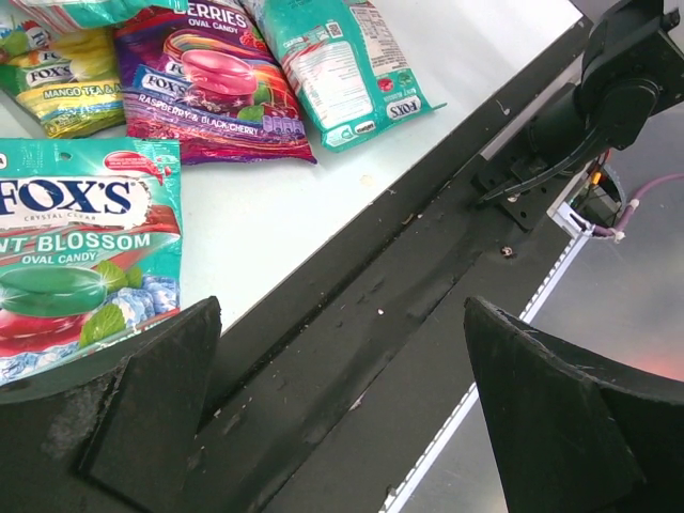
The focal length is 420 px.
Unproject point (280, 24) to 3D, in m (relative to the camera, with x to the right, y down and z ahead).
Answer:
(-0.049, -0.179, 0.314)

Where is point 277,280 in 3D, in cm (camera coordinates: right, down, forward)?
(-4.8, 1.5, 29.6)

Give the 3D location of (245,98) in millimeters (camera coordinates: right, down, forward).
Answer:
(-72, -115, 296)

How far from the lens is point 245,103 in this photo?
295mm

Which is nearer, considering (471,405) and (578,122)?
(471,405)

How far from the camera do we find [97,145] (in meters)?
0.254

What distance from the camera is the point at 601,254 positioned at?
15.52 inches

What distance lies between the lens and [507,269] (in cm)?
35.4

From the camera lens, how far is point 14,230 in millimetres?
234

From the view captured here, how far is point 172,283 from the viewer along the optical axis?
0.824 feet

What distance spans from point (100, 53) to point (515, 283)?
1.159 ft

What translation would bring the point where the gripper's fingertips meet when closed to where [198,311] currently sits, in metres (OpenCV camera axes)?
(-0.045, -0.001, -0.017)

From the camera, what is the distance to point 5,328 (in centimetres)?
21.0

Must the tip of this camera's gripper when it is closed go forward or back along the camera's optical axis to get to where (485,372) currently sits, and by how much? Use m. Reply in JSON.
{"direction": "back", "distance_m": 0.022}

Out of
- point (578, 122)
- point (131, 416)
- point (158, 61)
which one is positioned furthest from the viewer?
point (578, 122)

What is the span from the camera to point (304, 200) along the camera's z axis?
1.055ft

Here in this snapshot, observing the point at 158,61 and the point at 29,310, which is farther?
the point at 158,61

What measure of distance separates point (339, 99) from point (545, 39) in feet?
1.079

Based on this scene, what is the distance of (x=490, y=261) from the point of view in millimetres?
352

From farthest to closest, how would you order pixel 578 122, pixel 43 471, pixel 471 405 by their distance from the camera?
pixel 578 122 > pixel 471 405 > pixel 43 471

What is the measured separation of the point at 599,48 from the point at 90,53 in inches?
14.04

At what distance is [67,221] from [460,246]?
0.279 m

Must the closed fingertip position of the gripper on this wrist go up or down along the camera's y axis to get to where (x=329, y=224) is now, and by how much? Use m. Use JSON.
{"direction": "up", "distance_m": 0.045}

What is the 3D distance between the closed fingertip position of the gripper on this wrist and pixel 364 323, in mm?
157

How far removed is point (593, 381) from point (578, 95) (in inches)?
13.40

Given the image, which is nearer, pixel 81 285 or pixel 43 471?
pixel 43 471

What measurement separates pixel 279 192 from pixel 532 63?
1.152 ft
